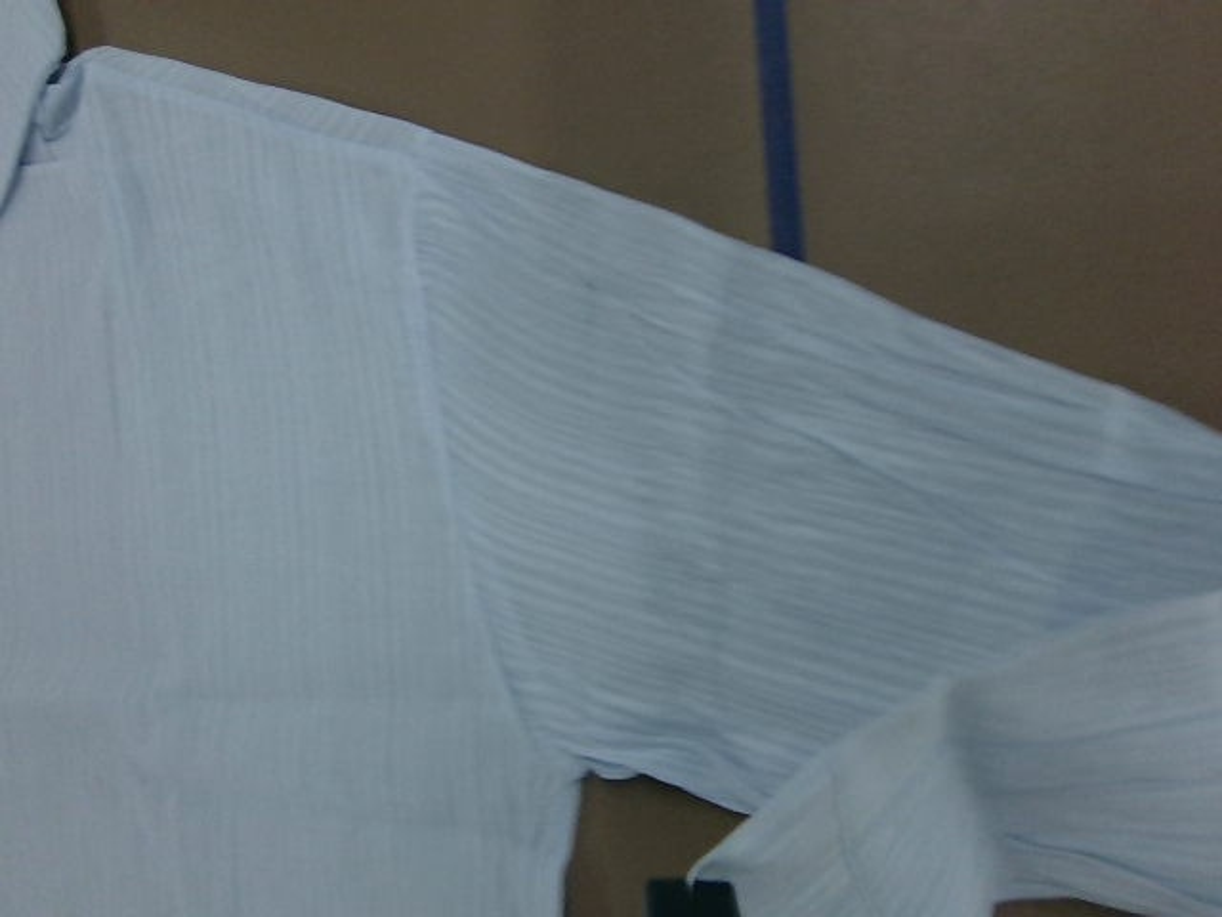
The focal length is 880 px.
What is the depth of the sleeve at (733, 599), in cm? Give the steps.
Physical size ≈ 16.5 cm
Edges: (666, 779), (852, 284)
Size in pixels = √((852 − 666)² + (779 − 284)²) = 529 px
Distance = focal length × physical size ÷ size in pixels = 880 × 16.5 ÷ 529 = 27.4 cm
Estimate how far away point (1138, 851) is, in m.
0.236
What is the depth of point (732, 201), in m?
0.277
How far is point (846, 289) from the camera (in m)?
0.267
